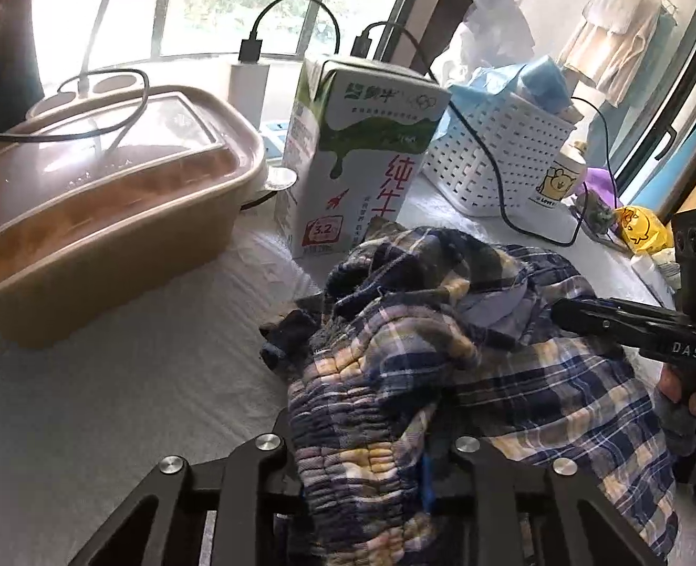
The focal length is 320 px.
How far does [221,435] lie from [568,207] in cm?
45.6

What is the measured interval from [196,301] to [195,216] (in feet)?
0.15

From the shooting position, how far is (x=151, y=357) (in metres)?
0.12

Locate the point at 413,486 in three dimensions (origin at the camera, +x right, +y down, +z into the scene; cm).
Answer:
(1.6, 5.2, 6.9)

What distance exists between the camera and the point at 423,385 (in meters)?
0.08

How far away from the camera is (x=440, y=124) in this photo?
0.24m

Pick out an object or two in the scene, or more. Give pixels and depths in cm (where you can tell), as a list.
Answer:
- green-and-white milk carton (361,158): 14.8 cm
- tan lidded plastic tub (83,205)

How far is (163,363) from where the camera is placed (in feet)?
0.40

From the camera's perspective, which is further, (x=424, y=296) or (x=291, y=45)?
(x=291, y=45)

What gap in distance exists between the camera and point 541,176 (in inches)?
10.14

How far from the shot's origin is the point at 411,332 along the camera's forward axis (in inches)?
3.55

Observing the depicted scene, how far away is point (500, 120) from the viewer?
0.655ft

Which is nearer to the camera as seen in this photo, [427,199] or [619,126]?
[427,199]

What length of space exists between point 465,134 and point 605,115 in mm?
1596

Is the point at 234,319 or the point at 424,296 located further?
the point at 234,319

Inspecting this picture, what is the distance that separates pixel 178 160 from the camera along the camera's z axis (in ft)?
0.40

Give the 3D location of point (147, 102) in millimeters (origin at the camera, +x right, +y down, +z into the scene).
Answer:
(-112, -101, 133)

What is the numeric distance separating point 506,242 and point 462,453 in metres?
0.23
